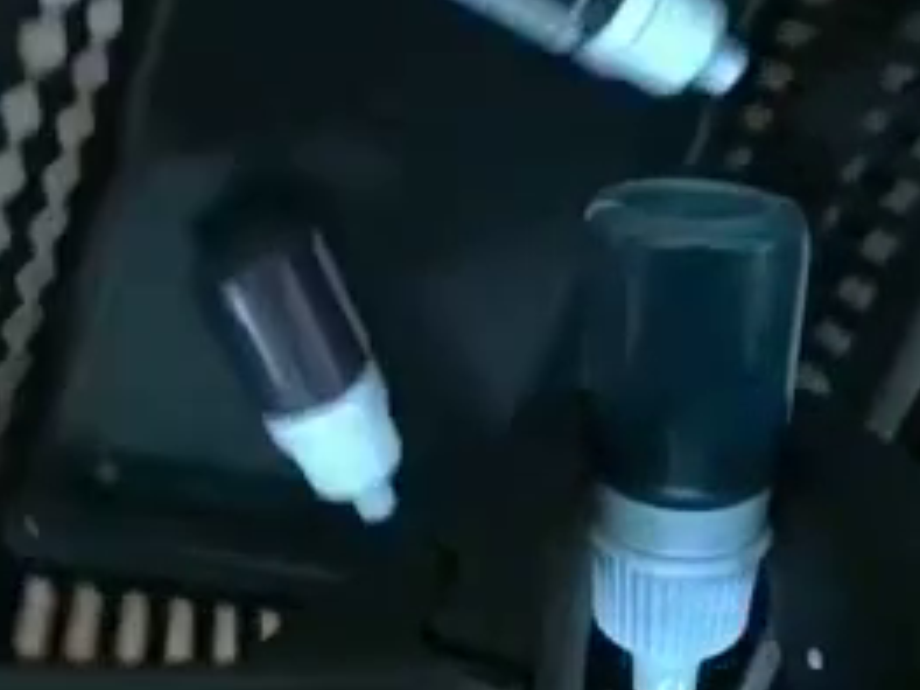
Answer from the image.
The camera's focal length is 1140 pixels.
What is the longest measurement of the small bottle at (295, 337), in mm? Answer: I'd put the small bottle at (295, 337) at 52 millimetres.
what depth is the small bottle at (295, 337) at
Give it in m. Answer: Roughly 0.157 metres.
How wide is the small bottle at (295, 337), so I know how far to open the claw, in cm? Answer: My estimate is 1.7 centimetres.
